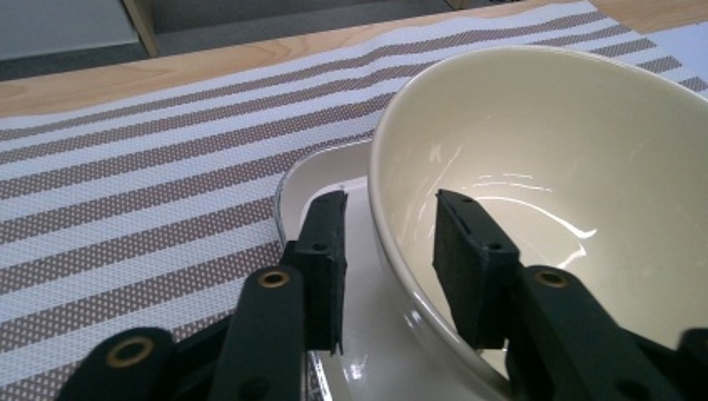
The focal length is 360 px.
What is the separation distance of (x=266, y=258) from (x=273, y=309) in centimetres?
8.9

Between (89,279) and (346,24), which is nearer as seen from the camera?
(89,279)

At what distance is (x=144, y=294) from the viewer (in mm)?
137

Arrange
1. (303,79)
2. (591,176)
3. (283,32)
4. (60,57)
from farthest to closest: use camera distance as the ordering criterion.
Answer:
1. (283,32)
2. (60,57)
3. (303,79)
4. (591,176)

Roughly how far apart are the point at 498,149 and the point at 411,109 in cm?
4.8

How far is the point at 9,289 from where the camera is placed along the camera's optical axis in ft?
0.443

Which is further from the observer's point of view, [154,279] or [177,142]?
[177,142]

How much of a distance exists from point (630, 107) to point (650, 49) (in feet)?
0.616

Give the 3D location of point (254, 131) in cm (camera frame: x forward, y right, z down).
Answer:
(18.6, -5.1, -3.6)

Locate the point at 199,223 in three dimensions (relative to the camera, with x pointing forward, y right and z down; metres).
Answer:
(0.155, -0.067, 0.010)

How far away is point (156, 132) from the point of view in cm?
18.3

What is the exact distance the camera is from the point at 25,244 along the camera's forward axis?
0.145m

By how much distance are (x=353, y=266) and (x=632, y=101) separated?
0.118 metres

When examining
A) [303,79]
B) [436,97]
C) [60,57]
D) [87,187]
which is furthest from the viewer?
[60,57]

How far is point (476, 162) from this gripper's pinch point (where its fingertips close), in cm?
4.8

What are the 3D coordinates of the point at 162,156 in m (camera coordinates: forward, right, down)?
(0.174, -0.093, -0.022)

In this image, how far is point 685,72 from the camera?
0.243 m

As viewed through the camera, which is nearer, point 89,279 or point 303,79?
point 89,279

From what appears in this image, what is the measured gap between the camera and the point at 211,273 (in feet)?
0.469

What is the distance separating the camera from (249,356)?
0.174 ft

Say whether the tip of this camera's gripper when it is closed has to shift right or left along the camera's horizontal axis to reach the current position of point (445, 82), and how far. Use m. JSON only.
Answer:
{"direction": "right", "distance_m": 0.020}

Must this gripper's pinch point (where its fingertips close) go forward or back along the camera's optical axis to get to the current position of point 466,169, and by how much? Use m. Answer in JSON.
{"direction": "forward", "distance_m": 0.022}

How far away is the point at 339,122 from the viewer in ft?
0.637

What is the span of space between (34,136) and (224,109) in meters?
0.093

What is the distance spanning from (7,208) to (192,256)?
85 millimetres

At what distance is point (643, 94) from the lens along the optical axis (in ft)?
0.407

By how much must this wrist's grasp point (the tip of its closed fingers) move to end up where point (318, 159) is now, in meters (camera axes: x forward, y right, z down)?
(0.045, -0.026, -0.025)
